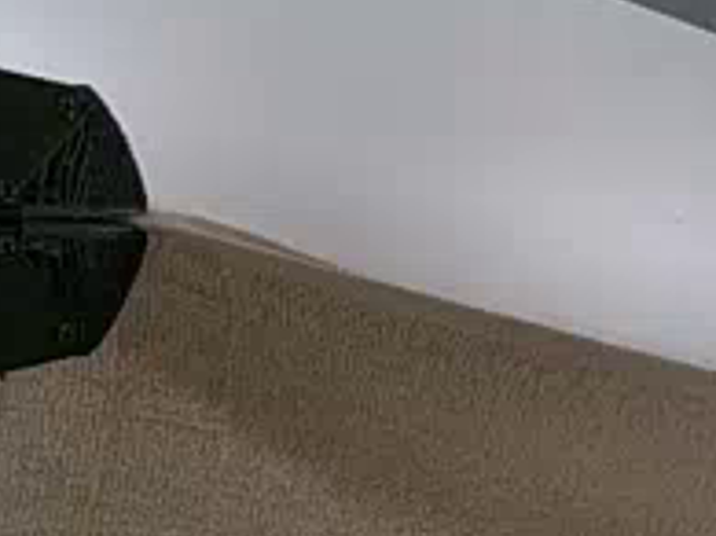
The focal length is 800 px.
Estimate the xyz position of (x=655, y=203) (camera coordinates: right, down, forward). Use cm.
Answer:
(13.5, -2.9, 35.0)

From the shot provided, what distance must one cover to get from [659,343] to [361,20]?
19.0 centimetres

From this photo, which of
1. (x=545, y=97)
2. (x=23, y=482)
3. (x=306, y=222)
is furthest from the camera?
(x=545, y=97)

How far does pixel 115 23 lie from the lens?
318mm

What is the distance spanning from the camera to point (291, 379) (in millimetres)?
266

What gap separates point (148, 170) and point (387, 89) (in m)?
0.107

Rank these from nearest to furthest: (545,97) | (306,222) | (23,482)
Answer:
(23,482) < (306,222) < (545,97)

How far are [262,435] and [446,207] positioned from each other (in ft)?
0.388

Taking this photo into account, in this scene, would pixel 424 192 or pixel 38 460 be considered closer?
pixel 38 460

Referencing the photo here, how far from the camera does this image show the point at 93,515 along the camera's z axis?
0.241 metres

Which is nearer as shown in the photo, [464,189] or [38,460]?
[38,460]

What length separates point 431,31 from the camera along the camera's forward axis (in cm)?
36.0

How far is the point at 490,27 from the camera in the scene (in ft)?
1.219

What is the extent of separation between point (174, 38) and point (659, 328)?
230 mm

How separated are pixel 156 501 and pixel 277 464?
3.8cm

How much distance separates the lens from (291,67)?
0.331 metres

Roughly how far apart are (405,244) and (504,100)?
0.093 meters

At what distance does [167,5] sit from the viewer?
32.9 cm

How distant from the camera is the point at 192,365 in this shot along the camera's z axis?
0.261 m

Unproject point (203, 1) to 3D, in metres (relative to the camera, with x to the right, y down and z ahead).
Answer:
(-0.065, -0.113, 0.334)

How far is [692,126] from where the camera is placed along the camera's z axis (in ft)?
1.236

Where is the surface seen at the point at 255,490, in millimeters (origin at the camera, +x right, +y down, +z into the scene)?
(-32, 69, 256)

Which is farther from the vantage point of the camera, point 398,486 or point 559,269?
point 559,269
